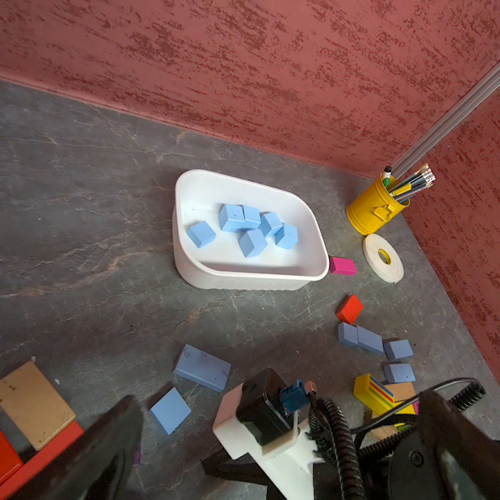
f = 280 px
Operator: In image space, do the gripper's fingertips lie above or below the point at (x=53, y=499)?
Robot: above
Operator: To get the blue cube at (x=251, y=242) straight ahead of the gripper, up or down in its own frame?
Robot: down
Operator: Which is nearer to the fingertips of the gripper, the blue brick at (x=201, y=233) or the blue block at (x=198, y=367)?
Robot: blue block
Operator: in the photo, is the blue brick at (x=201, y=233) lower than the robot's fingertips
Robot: no
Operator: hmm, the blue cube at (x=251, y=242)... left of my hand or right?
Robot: left
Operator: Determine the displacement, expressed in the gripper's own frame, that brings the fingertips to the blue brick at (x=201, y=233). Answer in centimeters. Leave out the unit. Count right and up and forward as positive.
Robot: [-11.5, -8.1, 31.5]
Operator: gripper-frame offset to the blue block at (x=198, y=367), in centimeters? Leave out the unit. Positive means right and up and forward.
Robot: [-9.3, -17.1, 16.7]
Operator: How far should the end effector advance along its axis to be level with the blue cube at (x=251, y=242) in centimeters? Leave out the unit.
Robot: 33.1
